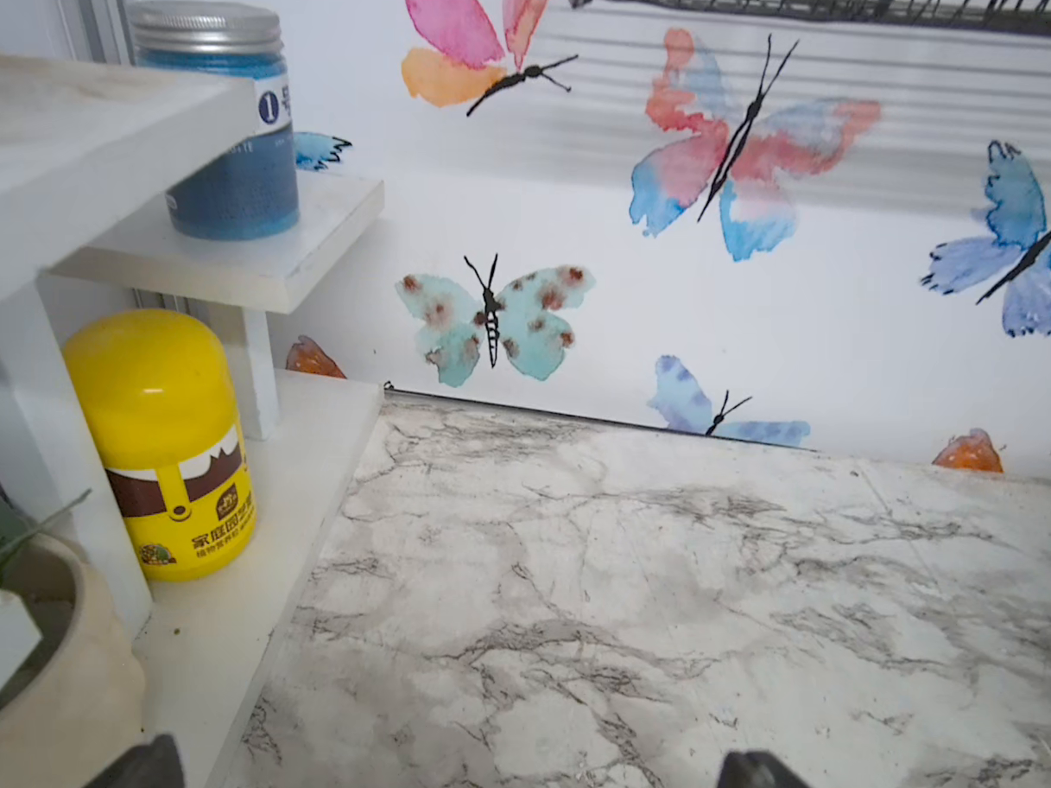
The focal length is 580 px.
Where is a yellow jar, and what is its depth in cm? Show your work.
Position in the image: (148, 359)
Opposite edges: (129, 312), (220, 567)
Size in pixels = √((220 - 129)² + (567 - 312)²) = 271 px
Real size ≈ 12.5 cm
Depth = focal length · real size / size in pixels = 580 · 12.5 / 271 = 26.8 cm
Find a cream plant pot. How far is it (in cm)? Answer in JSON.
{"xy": [67, 726], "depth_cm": 19.1}
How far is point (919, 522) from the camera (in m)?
0.404
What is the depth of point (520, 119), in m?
0.388
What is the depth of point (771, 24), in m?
0.347
